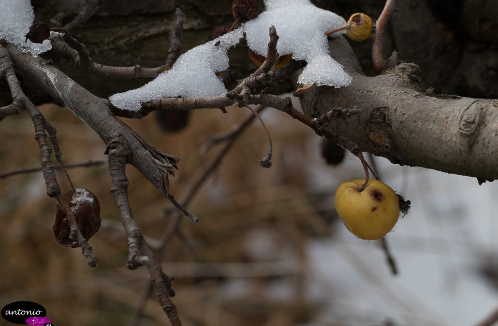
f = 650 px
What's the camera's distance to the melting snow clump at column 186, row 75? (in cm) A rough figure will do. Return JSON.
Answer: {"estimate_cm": 23}
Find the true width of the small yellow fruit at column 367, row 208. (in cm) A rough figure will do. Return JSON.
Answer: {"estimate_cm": 2}
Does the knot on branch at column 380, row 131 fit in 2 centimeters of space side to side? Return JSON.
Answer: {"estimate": true}
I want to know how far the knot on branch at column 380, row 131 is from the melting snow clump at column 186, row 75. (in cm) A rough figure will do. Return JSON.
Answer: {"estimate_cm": 7}
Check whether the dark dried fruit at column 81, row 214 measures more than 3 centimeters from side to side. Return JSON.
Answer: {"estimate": false}
